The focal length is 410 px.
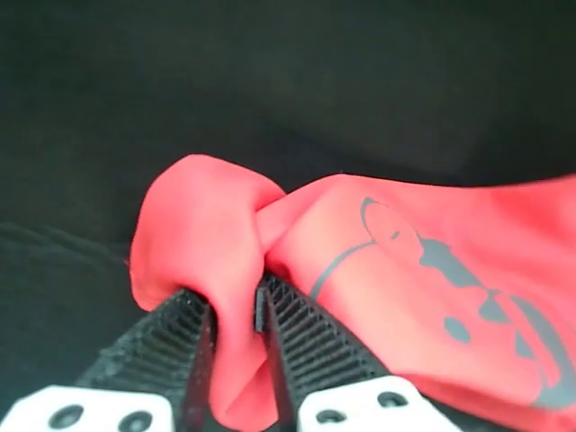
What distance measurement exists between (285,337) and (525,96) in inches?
6.38

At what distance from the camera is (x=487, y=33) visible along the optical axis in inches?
7.27

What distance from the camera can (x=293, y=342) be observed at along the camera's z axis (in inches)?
3.69

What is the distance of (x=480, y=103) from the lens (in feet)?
0.61

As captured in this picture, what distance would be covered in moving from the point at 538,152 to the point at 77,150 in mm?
214

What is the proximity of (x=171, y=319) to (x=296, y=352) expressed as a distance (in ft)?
0.10

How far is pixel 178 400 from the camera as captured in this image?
7.6 centimetres

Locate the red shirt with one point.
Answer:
(414,271)

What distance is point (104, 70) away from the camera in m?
0.20

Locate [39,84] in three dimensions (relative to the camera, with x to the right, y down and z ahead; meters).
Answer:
(-0.115, -0.061, 0.198)

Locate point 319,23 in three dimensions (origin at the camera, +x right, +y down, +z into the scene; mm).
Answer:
(19, -85, 188)

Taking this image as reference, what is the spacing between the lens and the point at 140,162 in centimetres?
19.6

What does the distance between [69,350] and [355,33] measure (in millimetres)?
202

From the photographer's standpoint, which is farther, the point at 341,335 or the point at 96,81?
the point at 96,81

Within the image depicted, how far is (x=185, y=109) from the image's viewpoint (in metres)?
0.19

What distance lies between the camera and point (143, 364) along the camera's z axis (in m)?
0.09

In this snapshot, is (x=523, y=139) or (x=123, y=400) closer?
(x=123, y=400)

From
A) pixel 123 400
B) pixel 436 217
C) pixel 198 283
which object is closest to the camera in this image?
pixel 123 400
